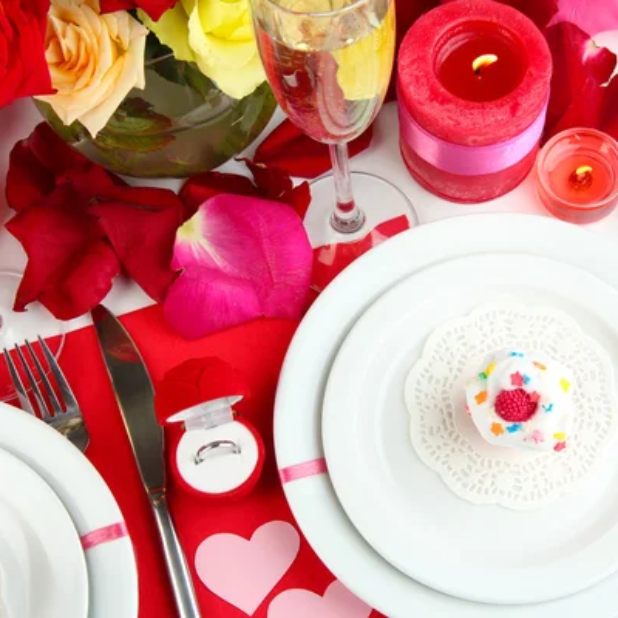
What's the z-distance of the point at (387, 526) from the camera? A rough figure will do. 65 centimetres
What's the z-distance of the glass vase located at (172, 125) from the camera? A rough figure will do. 71 centimetres
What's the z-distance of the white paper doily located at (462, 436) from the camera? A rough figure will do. 68 centimetres
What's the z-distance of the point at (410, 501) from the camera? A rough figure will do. 67 centimetres
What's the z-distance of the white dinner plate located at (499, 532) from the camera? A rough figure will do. 66 centimetres
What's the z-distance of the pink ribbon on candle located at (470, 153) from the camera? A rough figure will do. 72 centimetres
